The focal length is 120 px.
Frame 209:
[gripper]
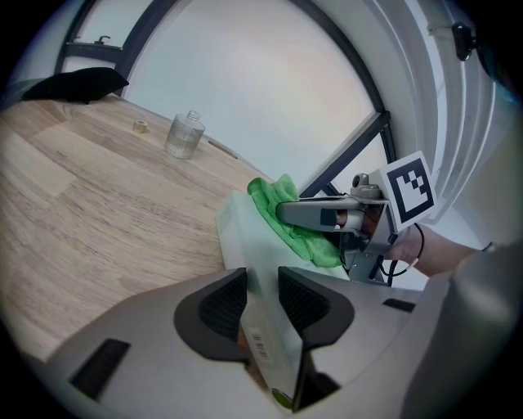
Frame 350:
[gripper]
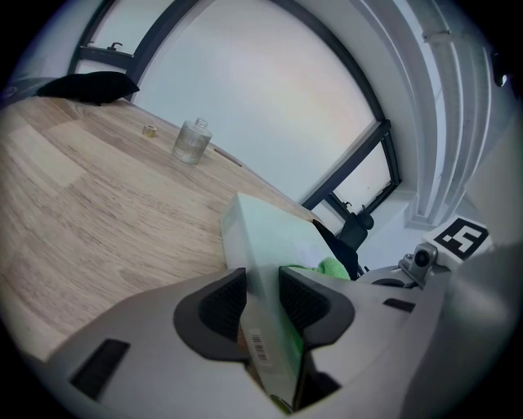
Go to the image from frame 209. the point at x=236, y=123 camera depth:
656 millimeters.
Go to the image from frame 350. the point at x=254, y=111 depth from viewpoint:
633 millimeters.
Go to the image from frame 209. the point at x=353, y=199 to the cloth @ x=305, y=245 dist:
83 millimeters.
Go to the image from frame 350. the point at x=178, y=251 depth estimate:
113 millimeters.
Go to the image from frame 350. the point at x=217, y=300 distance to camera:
66 millimeters.
